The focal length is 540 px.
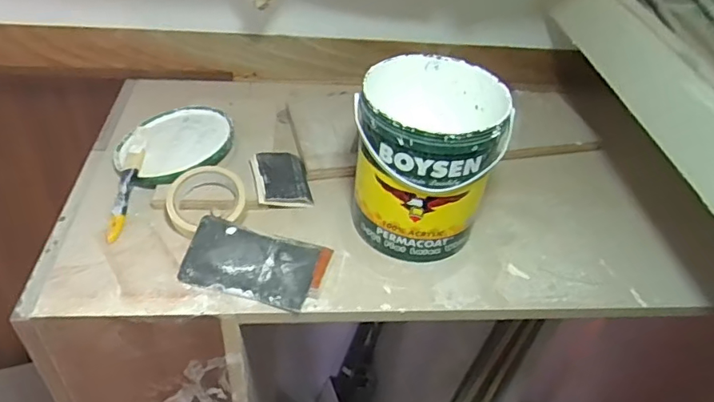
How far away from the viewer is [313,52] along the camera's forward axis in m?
0.931

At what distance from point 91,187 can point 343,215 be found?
1.113 feet

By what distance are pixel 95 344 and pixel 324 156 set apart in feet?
1.242

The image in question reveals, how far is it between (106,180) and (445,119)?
46.2 cm

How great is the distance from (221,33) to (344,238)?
0.425 m

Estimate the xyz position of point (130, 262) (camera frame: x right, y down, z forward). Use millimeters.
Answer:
(-270, 73, 644)

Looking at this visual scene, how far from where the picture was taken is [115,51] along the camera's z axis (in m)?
0.893

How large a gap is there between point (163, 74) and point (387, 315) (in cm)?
59.6

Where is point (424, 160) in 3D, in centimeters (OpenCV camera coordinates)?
(7.2, -4.3, 57.2)

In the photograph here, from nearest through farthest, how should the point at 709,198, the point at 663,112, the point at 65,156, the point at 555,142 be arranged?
1. the point at 709,198
2. the point at 663,112
3. the point at 555,142
4. the point at 65,156

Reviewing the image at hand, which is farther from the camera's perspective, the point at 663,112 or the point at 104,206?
the point at 104,206

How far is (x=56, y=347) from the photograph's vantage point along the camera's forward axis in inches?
24.31

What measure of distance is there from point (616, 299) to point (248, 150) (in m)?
0.525

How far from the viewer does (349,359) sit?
172.9cm

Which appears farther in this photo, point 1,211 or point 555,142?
point 1,211

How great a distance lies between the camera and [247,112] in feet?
2.814

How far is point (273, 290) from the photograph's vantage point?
613 millimetres

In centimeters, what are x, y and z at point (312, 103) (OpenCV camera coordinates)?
(-7.5, -16.2, 89.7)

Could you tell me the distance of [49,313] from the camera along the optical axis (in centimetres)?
58.2

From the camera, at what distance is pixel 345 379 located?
5.635 ft

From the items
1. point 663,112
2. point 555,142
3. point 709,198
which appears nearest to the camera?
point 709,198

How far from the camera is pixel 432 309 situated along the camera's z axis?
24.94 inches

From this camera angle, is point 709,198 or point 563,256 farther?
point 563,256
